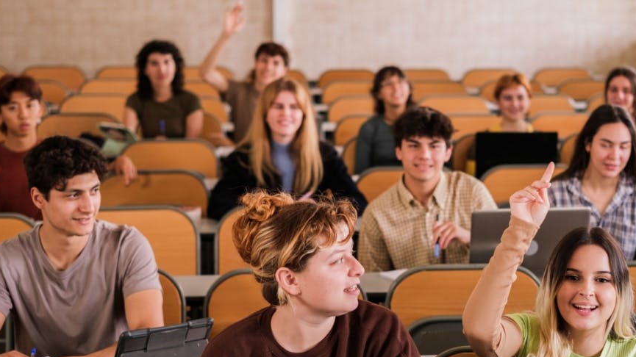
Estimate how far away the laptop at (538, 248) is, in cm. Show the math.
Edge pixels: (471, 226), (591, 223)
Physical size ≈ 39.1 cm
Size in the image = √((591 - 471)² + (226 - 223)²) = 120 px
Focal length ≈ 1060 px
Distance from the camera = focal length × physical size / size in the image = 1060 × 39.1 / 120 = 345.4 cm
